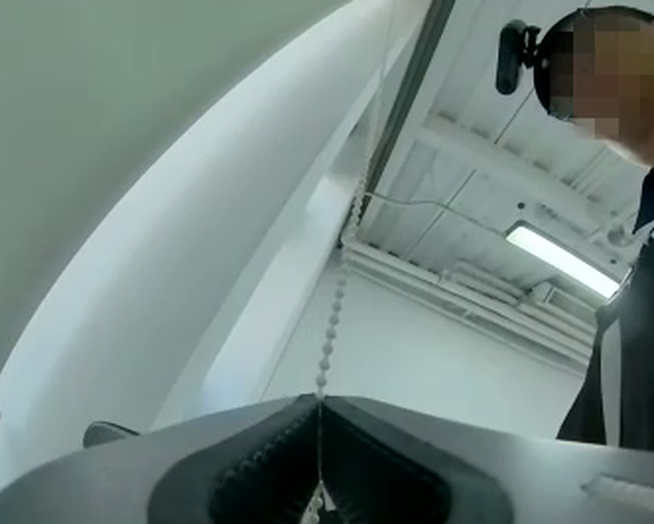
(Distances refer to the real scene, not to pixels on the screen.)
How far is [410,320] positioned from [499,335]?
944 millimetres

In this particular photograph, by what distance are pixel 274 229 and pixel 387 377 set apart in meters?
2.681

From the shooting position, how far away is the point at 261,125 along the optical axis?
40.5 cm

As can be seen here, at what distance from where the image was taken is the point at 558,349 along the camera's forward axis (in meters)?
2.543

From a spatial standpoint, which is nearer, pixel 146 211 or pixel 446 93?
pixel 146 211

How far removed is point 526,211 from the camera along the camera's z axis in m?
1.928

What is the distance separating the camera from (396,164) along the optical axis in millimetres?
1916

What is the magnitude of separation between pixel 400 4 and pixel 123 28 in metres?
1.009

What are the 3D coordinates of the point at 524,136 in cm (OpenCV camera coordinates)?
(119.0, -73.8, 152.6)

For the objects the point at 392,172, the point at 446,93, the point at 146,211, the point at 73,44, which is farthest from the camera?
the point at 392,172

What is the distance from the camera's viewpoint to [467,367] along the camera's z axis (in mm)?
2762

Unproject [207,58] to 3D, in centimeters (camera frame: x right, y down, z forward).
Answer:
(-14.2, -24.8, 30.0)

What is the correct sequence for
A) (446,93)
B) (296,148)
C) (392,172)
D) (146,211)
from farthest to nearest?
(392,172), (446,93), (296,148), (146,211)

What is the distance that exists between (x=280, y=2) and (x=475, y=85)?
1506mm

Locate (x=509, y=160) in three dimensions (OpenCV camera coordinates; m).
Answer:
(1.119, -0.613, 1.619)

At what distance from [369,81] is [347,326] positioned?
2.523 meters

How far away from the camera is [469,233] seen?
92.80 inches

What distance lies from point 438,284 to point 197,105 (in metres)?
2.584

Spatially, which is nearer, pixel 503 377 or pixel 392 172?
pixel 392 172

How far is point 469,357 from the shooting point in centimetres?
279.5

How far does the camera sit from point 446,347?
282.3 centimetres

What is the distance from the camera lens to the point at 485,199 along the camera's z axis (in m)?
2.032

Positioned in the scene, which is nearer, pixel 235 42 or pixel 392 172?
pixel 235 42
